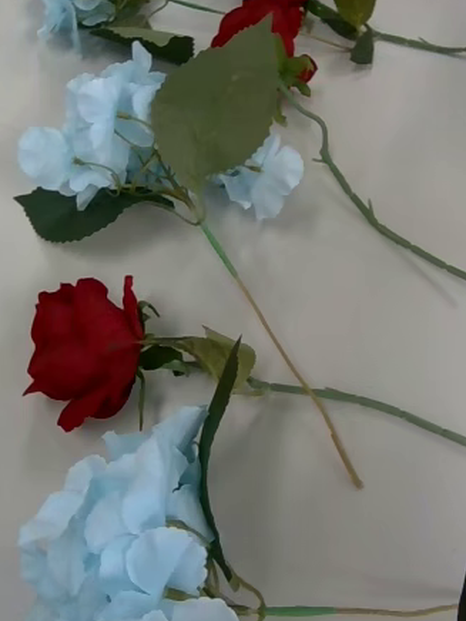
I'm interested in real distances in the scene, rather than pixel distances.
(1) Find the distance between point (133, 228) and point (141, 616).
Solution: roughly 272 millimeters
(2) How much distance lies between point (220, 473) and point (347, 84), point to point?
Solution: roughly 386 millimeters
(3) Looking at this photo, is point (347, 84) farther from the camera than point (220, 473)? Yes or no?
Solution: yes
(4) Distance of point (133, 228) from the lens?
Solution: roughly 405 millimeters
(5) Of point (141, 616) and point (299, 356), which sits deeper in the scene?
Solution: point (299, 356)
